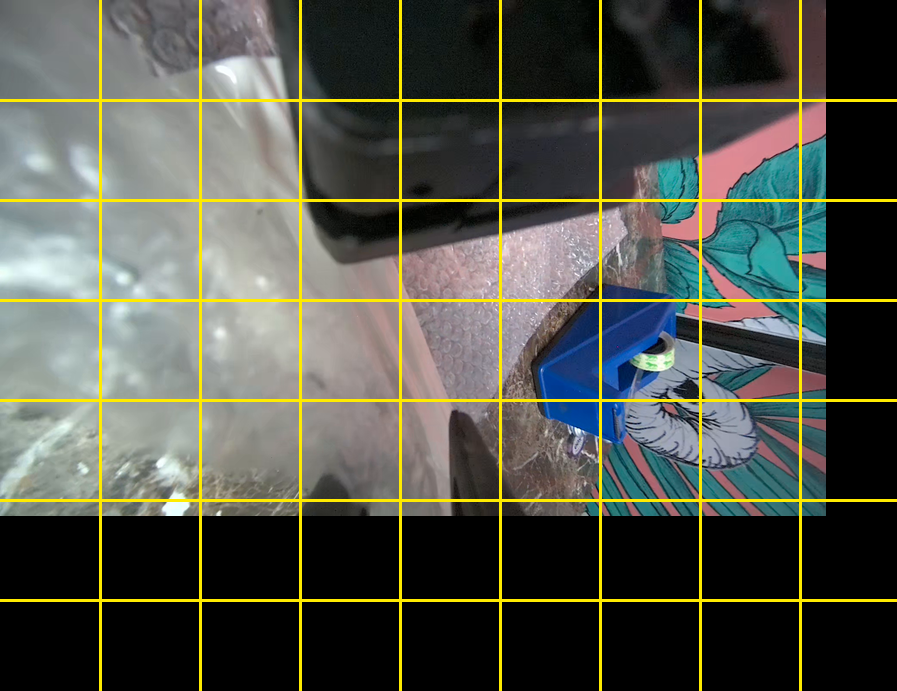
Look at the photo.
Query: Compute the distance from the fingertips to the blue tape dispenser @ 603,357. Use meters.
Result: 0.225 m.
